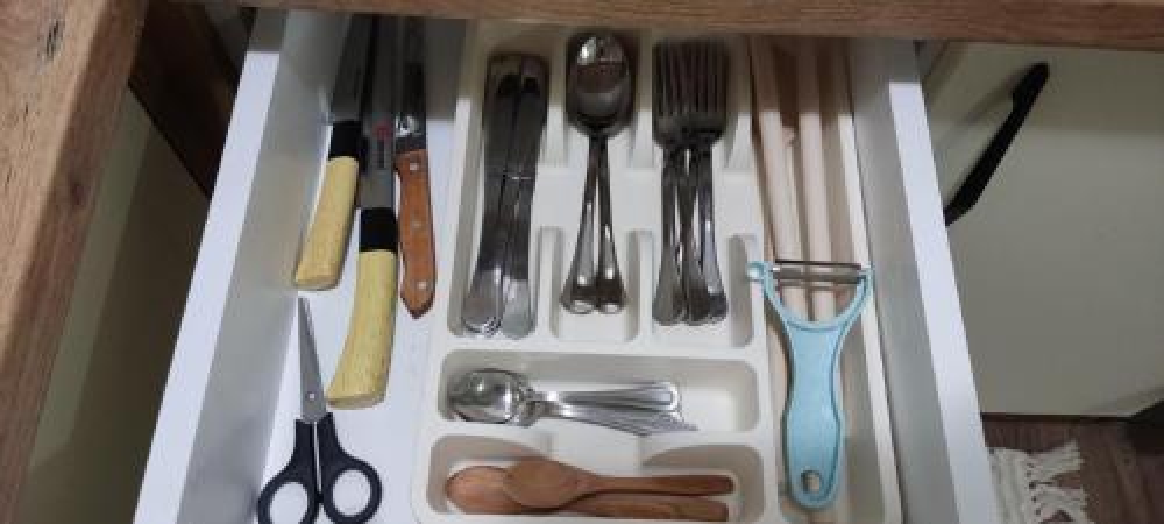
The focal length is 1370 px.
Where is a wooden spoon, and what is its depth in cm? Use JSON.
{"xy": [585, 483], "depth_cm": 83.1}
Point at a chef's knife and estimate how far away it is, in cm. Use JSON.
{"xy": [371, 248], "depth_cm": 90.2}
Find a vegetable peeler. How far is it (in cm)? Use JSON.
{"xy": [813, 373], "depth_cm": 84.2}
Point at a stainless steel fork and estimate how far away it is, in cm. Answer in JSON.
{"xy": [701, 157], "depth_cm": 94.2}
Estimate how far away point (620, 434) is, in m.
0.869
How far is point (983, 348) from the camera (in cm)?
122.6
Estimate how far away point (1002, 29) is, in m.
0.754
